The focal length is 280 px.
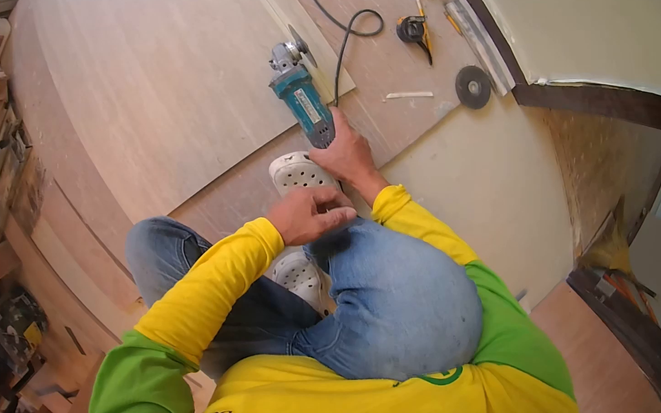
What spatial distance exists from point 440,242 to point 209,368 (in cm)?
42.8

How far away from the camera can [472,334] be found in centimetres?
18.5

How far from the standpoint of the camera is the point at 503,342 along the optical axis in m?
0.19

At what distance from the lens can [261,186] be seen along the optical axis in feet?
1.92

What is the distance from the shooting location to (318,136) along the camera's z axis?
482mm

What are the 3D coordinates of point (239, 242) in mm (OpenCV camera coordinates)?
(-117, 47, 350)

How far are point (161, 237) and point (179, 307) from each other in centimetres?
13.4

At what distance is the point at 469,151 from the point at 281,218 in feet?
1.65

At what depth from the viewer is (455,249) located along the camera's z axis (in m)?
0.36

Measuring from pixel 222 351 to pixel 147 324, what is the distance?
0.504ft

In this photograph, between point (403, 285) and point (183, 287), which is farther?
point (183, 287)

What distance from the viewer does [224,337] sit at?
392mm

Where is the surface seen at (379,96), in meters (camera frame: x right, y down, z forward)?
(0.102, -0.225, 0.546)

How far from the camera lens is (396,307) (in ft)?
0.65

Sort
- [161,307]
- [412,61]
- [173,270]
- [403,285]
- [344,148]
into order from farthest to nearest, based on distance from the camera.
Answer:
[412,61] → [344,148] → [173,270] → [161,307] → [403,285]

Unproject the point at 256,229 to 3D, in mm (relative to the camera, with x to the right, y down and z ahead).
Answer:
(-95, 30, 357)

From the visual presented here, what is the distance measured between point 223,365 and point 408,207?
15.37 inches

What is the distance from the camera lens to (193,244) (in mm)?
407

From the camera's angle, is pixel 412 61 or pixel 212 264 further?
pixel 412 61

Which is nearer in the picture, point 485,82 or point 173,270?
point 173,270

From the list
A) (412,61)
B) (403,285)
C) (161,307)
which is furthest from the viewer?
(412,61)

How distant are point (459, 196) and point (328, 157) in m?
0.39

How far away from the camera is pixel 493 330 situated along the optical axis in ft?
0.67
